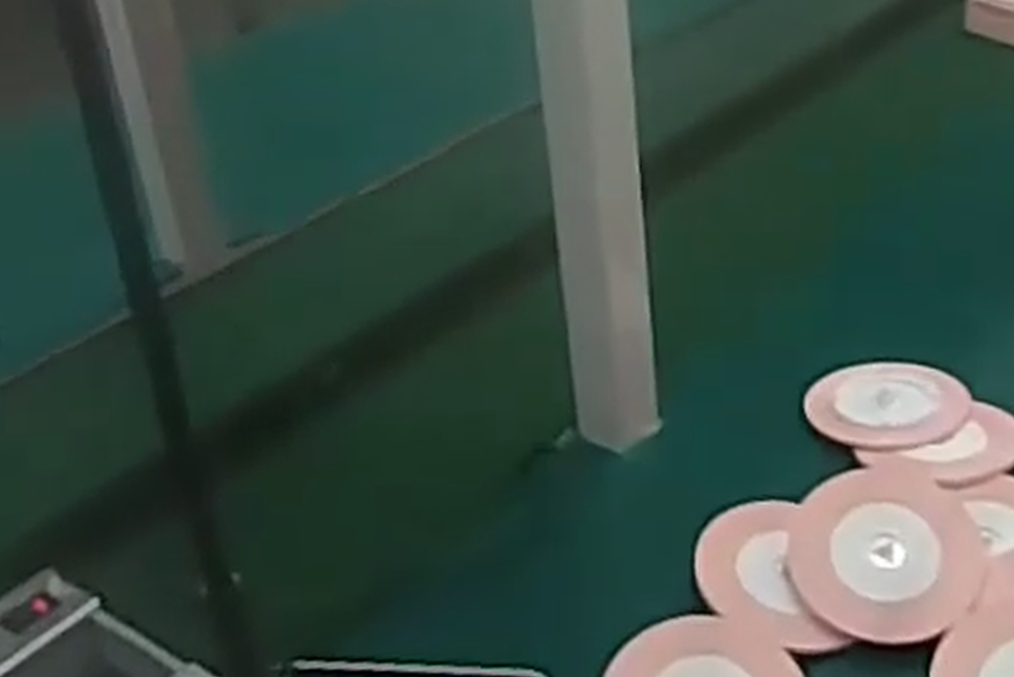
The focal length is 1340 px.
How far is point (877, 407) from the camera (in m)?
0.846
